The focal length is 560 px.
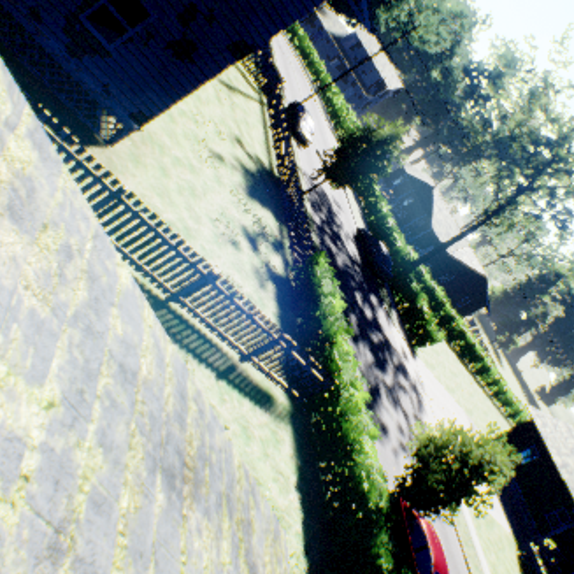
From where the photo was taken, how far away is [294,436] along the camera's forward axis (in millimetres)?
17608

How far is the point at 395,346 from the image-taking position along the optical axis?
3550 centimetres

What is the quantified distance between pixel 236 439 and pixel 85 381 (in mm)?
12540

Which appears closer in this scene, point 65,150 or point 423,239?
point 65,150

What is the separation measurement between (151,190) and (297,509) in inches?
397

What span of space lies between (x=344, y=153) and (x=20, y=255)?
29.9 metres

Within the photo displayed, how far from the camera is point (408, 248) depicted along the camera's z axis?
49.5 metres

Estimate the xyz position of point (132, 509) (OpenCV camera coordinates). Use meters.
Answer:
(-0.72, 1.04, 2.87)

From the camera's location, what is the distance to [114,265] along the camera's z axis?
3.36m

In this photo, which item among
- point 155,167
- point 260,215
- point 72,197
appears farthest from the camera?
point 260,215

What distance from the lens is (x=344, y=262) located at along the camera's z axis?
3505cm

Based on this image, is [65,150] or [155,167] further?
[155,167]

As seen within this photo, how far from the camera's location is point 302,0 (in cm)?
1396

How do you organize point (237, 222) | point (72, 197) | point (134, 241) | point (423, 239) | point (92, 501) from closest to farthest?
point (92, 501) → point (72, 197) → point (134, 241) → point (237, 222) → point (423, 239)

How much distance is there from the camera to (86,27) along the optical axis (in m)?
14.1

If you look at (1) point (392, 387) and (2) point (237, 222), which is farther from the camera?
(1) point (392, 387)

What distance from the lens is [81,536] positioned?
2.40 metres

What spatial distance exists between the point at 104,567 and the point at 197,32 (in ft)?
46.7

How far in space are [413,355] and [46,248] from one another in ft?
125

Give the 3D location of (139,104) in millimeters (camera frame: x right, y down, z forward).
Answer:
(-4010, -5094, 15538)

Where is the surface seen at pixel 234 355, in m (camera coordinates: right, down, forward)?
(-1.46, 1.91, 16.84)

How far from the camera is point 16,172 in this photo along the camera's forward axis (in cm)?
254

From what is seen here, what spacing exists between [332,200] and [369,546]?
1168 inches
